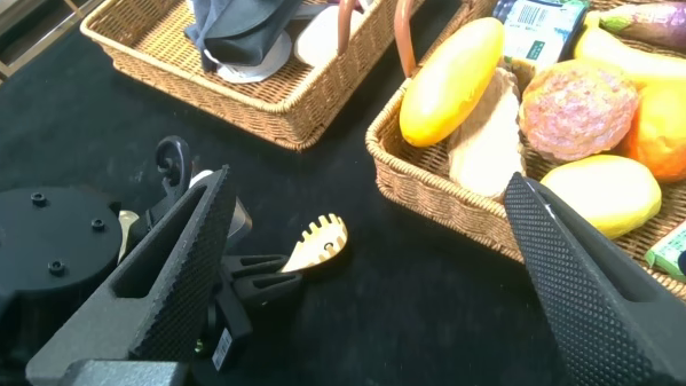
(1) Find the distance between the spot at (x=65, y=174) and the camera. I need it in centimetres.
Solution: 46.8
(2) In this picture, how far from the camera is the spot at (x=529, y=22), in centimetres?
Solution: 36.3
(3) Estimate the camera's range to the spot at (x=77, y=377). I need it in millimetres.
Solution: 62
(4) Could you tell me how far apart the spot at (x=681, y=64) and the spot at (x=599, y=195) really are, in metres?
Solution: 0.158
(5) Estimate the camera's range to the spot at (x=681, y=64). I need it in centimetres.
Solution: 31.0
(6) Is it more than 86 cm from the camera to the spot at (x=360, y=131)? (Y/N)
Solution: N
